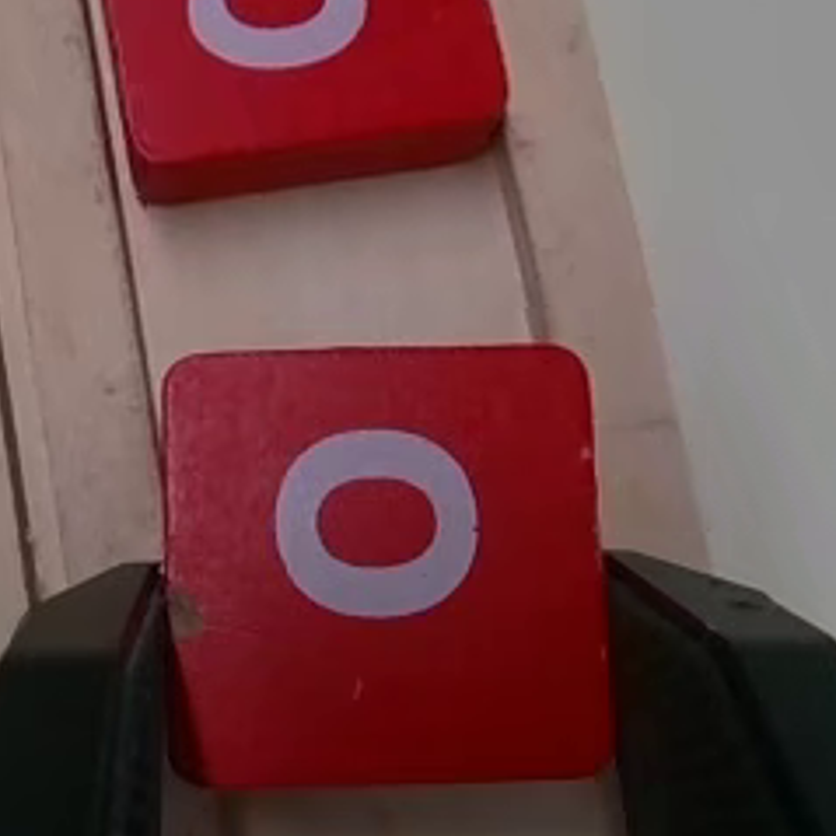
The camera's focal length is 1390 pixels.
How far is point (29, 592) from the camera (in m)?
0.117
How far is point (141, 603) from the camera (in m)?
0.091
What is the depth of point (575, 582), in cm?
9.2
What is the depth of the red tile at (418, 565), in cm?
9.3
